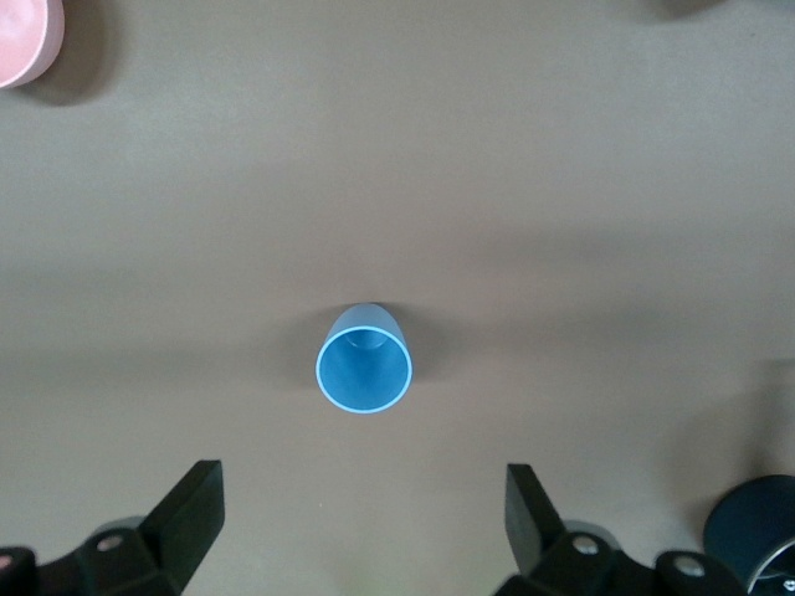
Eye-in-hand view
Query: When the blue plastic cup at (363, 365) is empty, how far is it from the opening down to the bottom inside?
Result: 0.10 metres
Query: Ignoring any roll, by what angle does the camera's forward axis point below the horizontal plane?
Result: 73°
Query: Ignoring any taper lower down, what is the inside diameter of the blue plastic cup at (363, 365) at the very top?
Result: 0.07 metres
